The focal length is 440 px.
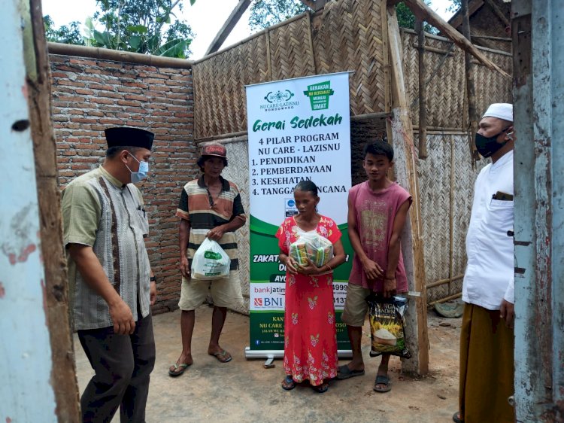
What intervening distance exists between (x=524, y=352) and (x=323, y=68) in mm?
3661

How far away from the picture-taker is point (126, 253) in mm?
2521

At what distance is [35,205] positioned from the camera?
1.02 meters

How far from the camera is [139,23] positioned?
1631cm

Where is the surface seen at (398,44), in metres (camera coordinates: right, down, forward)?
(1.03, -1.47, 3.88)

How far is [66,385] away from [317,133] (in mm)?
3371

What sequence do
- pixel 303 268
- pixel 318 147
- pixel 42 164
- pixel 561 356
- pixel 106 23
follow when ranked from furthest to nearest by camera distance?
pixel 106 23 → pixel 318 147 → pixel 303 268 → pixel 561 356 → pixel 42 164

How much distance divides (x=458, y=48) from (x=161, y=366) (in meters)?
5.10

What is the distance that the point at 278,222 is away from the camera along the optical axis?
4289 millimetres

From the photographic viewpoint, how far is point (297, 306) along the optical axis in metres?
3.64

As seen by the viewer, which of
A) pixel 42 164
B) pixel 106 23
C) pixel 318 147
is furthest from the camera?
pixel 106 23

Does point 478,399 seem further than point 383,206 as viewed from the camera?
No

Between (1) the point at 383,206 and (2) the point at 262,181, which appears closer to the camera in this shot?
(1) the point at 383,206

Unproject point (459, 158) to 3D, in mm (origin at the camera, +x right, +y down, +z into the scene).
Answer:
(2376, -711, 5891)

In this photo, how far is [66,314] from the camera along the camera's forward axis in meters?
1.09

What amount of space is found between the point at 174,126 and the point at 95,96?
1077 millimetres

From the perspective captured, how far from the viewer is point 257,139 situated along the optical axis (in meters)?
4.36

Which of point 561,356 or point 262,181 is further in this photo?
point 262,181

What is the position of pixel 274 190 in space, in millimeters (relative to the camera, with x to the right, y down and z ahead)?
(-77, -210, 4297)

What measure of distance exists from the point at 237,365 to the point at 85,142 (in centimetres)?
327

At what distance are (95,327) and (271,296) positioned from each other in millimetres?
2168

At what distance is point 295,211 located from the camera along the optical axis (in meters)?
4.21

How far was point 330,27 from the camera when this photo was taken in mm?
4332
